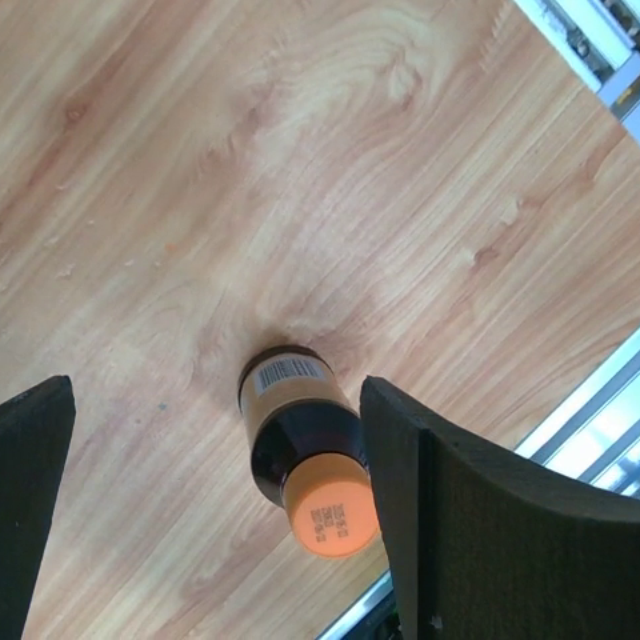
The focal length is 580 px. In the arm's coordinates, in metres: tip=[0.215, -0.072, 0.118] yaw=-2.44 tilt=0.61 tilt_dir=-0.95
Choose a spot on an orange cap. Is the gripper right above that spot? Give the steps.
Orange cap: pixel (331, 507)
Going straight down, the gripper lands at: (213, 299)
Error right in the image ≈ 0.034 m
Error up in the image ≈ -0.042 m
Image right, in the arm's axes = (cos(yaw), sin(yaw)) = (cos(-2.44), sin(-2.44)) = (-0.764, -0.645)
Image up, in the arm's axes = (-sin(yaw), cos(yaw)) = (0.645, -0.764)
Move = error right × image right + error up × image up = 0.034 × (-0.764, -0.645) + (-0.042) × (0.645, -0.764) = (-0.053, 0.010) m
New position = tip + move = (0.215, -0.072) + (-0.053, 0.010) = (0.162, -0.062) m
Distance to move = √((-0.053)² + 0.010²) = 0.054 m
Lined up (within 0.02 m)? 0.054 ≥ 0.02, so no
